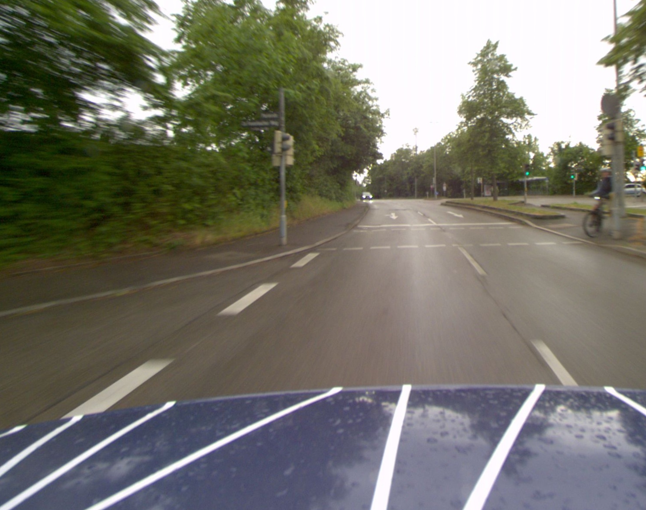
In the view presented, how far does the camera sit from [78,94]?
27.0ft

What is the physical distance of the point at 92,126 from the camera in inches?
335

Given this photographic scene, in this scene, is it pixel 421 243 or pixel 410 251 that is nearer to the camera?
pixel 410 251

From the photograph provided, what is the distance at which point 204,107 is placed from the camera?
10.4m

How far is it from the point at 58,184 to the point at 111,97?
2.14 metres

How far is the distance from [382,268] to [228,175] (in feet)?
18.5

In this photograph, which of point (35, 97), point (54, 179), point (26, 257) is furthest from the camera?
point (35, 97)

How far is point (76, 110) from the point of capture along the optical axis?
8.62 meters

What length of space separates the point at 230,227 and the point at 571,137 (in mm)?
55786

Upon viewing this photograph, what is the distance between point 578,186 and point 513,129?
30858 mm

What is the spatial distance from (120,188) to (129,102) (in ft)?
6.19

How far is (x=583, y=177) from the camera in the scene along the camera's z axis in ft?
157

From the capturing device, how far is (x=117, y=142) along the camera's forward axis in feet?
29.4

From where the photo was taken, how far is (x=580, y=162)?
151 ft

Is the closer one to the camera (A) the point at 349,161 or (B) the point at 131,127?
(B) the point at 131,127

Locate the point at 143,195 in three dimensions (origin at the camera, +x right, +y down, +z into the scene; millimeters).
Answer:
(-3751, -1374, 9573)

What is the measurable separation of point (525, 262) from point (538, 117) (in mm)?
20220

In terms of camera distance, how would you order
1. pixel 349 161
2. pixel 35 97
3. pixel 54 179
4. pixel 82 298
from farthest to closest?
pixel 349 161
pixel 35 97
pixel 54 179
pixel 82 298

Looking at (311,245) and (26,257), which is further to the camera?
(311,245)

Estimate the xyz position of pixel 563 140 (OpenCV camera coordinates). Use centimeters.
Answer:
(3486, -1613, 4964)

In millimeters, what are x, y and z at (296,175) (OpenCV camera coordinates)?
(-1011, -3572, 17946)

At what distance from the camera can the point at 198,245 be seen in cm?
1064

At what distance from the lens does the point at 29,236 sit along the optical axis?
8294 mm
